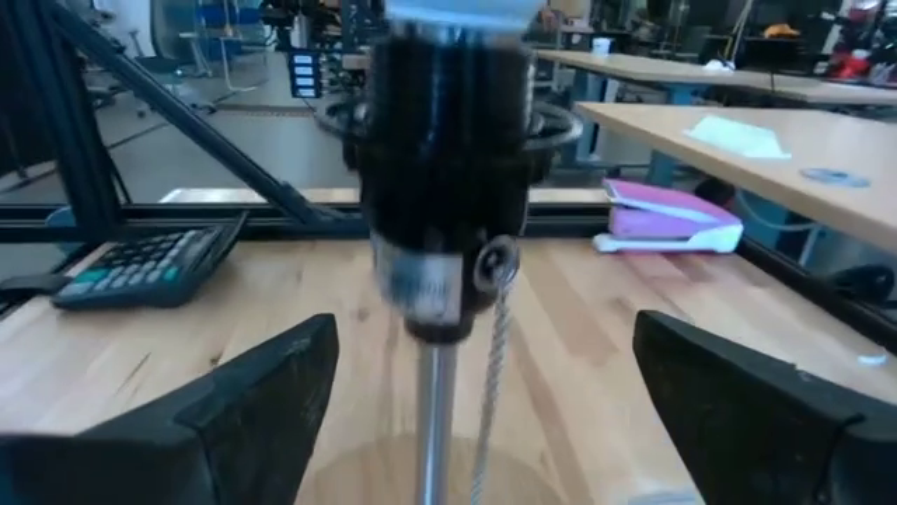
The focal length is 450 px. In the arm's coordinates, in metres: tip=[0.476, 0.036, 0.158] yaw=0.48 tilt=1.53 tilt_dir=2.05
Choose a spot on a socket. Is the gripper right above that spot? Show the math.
Socket: at (446, 146)
Spot straight below the gripper: (491, 329)
Error right in the image ≈ -0.012 m
Error up in the image ≈ -0.010 m (measured parallel to the ground, though from here the point appears above the landing spot)
Image right, in the arm's axes = (cos(yaw), sin(yaw)) = (cos(0.48), sin(0.48)) = (0.887, 0.462)
Image up, in the arm's axes = (-sin(yaw), cos(yaw)) = (-0.462, 0.887)
Move = error right * image right + error up * image up = -0.012 * (0.887, 0.462) + (-0.010) * (-0.462, 0.887) = (-0.006, -0.014) m
Goal = tip + move = (0.476, 0.036) + (-0.006, -0.014) = (0.470, 0.022) m
Length of the move = sqrt((-0.006)^2 + (-0.014)^2) = 0.015 m
Lined up (within 0.02 m)? 0.015 < 0.02, so yes
